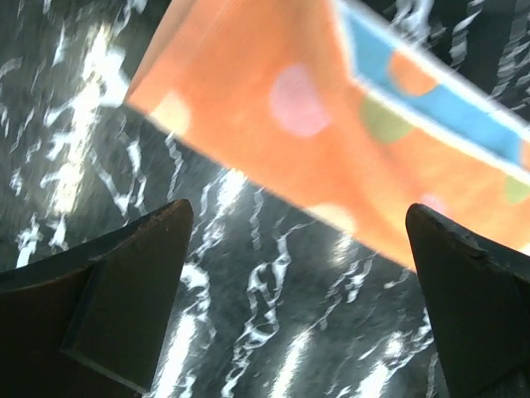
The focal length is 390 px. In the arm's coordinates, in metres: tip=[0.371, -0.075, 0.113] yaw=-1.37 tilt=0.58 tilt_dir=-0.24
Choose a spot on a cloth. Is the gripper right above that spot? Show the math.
Cloth: pixel (275, 74)
Spot straight below the gripper: (256, 140)
Gap right in the picture ≈ 0.012 m
Gap up in the picture ≈ 0.040 m
Picture right, in the arm's axes = (cos(yaw), sin(yaw)) = (cos(-1.37), sin(-1.37)) = (0.199, -0.980)
Picture up, in the arm's axes = (-sin(yaw), cos(yaw)) = (0.980, 0.199)
Move = gap right · picture right + gap up · picture up = 0.012 · (0.199, -0.980) + 0.040 · (0.980, 0.199) = (0.042, -0.004) m
Target = tip + move = (0.371, -0.075) + (0.042, -0.004) = (0.413, -0.079) m
Distance to move = √(0.042² + (-0.004)²) = 0.042 m
Lined up (within 0.02 m)? 0.042 ≥ 0.02, so no
